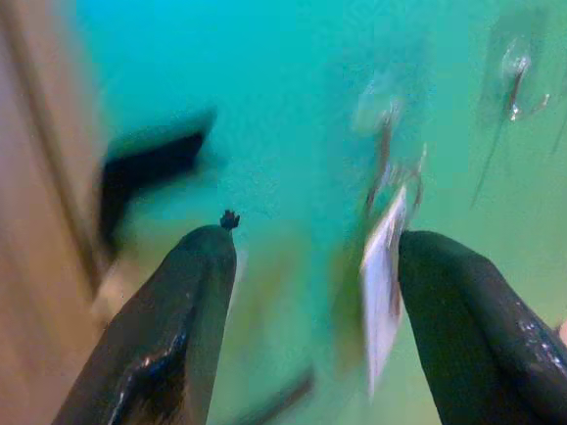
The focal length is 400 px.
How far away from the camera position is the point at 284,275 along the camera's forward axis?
0.157 m

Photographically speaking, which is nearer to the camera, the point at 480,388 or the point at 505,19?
the point at 480,388

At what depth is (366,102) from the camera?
0.493 feet

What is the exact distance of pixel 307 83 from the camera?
0.433ft

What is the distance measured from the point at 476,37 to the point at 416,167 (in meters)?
0.065

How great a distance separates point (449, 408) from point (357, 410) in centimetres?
17.0

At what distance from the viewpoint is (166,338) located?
0.203 ft

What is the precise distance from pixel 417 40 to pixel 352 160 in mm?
54

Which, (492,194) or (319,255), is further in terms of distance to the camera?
(492,194)

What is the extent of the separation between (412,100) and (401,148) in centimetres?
2.0

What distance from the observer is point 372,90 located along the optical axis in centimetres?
15.0

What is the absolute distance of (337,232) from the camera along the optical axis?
0.167 m

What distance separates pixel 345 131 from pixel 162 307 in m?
0.104

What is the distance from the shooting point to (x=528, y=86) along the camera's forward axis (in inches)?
8.72

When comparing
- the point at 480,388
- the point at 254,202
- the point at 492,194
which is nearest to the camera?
the point at 480,388

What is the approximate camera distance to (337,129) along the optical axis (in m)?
0.147

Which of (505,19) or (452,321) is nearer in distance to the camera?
(452,321)

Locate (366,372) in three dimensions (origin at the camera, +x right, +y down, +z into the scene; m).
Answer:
(0.045, 0.087, 0.218)

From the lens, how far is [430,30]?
6.24 inches

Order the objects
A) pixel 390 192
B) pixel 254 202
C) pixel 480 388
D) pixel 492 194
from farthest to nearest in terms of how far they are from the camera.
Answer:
1. pixel 492 194
2. pixel 390 192
3. pixel 254 202
4. pixel 480 388

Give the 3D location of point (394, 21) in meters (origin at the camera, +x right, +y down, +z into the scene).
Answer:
(0.041, -0.071, 0.146)

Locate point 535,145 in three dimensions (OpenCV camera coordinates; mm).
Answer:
(161, -43, 253)
